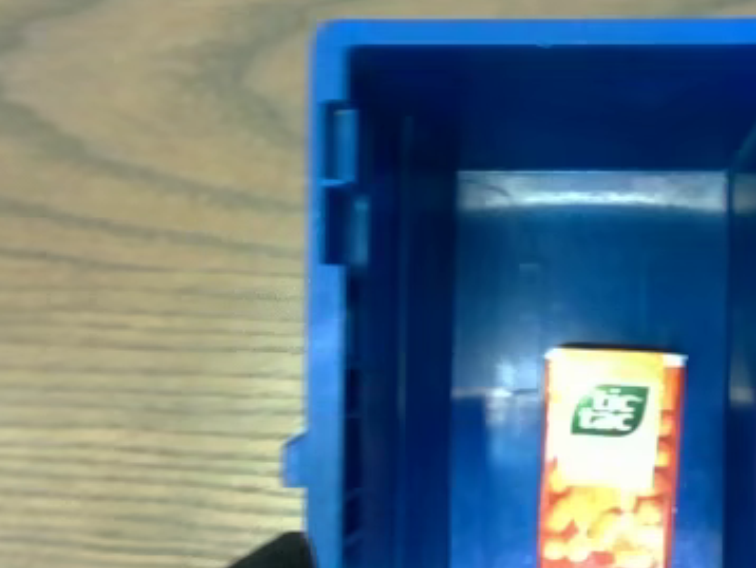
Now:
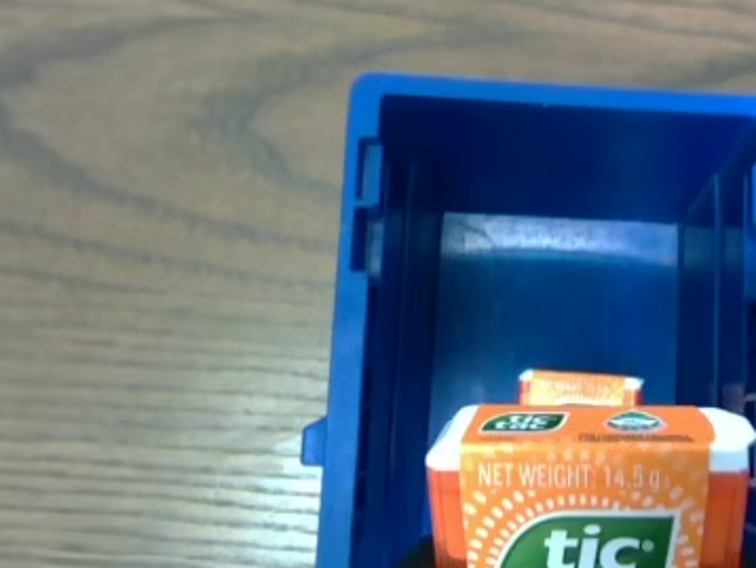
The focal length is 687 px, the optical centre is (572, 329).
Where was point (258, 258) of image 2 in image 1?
[265, 229]
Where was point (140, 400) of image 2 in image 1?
[158, 384]
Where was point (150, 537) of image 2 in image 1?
[180, 524]
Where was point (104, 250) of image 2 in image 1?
[109, 227]
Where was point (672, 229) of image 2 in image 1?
[720, 175]
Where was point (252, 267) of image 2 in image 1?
[259, 239]
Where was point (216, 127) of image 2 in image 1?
[211, 86]
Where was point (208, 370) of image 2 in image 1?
[222, 352]
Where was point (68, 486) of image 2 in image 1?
[97, 473]
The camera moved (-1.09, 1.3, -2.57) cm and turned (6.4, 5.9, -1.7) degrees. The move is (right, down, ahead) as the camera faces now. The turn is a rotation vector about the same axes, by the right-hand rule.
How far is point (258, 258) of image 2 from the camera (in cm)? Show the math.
Match in image 1: (265, 229)
Lens distortion: small
Without the rotation = (265, 229) rotated by (-6.4, -5.9, 1.7) degrees = (182, 293)
Shift in x = 182 - 258 = -76 px
Pixels from centre = 182 - 572 = -390 px
Depth = (focal length · move right - pixels from centre · move ahead) / shift = (687 · (-1.09) - (-390) · (-2.57)) / (-76) = (-748.83 - 1002.3) / (-76) = -1751.13 / (-76) = 23.0 cm
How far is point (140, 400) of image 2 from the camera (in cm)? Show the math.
Match in image 1: (158, 384)
Lens distortion: small
Without the rotation = (158, 384) rotated by (-6.4, -5.9, 1.7) degrees = (45, 455)
Shift in x = 45 - 140 = -95 px
Pixels from centre = 45 - 572 = -527 px
Depth = (focal length · move right - pixels from centre · move ahead) / shift = (687 · (-1.09) - (-527) · (-2.57)) / (-95) = (-748.83 - 1354.39) / (-95) = -2103.22 / (-95) = 22.1 cm
